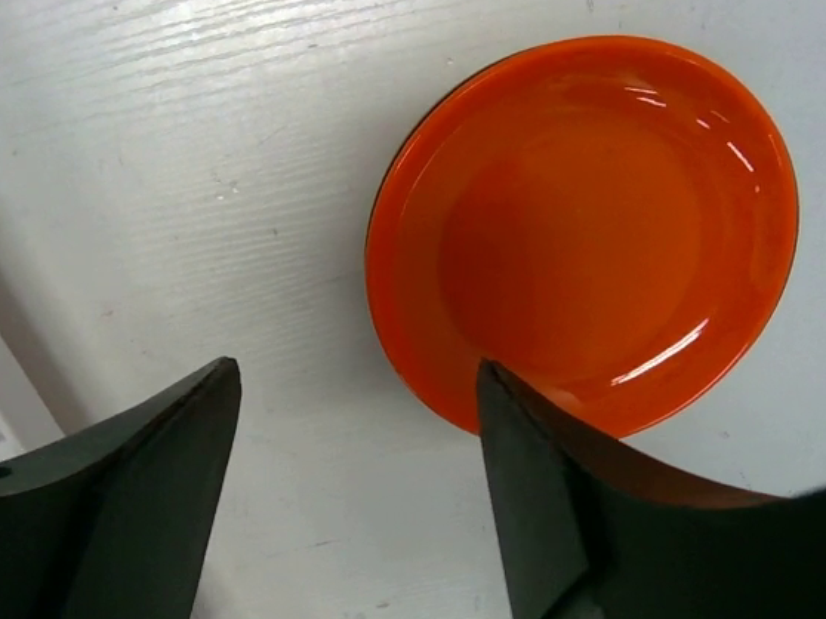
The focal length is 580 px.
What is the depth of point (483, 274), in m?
0.23
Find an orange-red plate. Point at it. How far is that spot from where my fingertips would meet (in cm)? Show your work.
Where the fingertips would meet: at (357, 374), depth ≈ 14.9 cm
Orange-red plate: at (583, 225), depth ≈ 22.0 cm
Forward = object depth - fingertip depth = 22.0 - 14.9 = 7.1 cm
Right of the fingertips ≈ 8.3 cm
Down from the fingertips ≈ -4.8 cm
Total distance = √(forward² + right² + down²) = √(7.1² + 8.3² + (-4.8)²) = 11.9 cm
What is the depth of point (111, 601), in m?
0.08
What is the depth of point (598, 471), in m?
0.08
